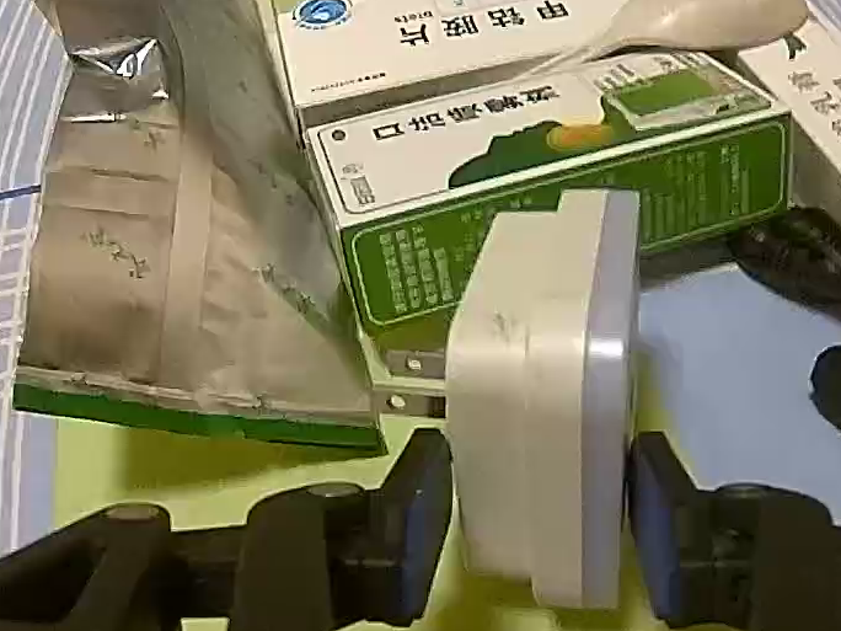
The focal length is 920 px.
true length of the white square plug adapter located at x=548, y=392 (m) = 0.066
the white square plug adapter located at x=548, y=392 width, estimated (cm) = 2.9
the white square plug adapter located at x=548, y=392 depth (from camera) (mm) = 135
